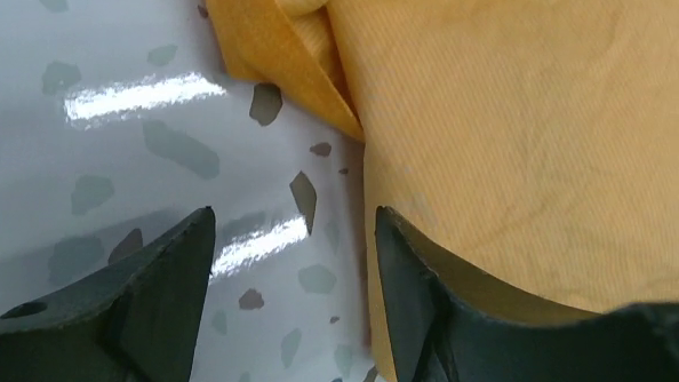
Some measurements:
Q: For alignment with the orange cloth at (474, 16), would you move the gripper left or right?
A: Hmm, right.
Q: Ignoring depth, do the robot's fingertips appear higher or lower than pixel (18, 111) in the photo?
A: The robot's fingertips are lower in the photo.
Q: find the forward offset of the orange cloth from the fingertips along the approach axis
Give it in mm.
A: 82 mm forward.
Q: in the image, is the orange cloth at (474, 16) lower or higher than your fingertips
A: In the image, the orange cloth at (474, 16) appears higher than the fingertips.
